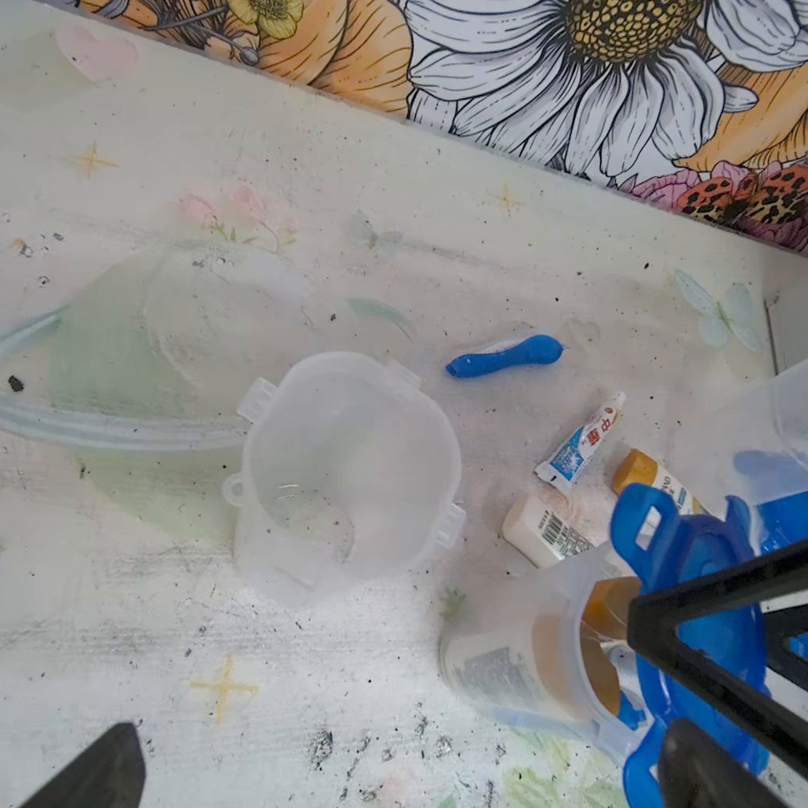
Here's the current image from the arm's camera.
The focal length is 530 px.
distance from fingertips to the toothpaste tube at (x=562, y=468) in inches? 12.1
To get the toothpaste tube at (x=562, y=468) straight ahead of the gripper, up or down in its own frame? down
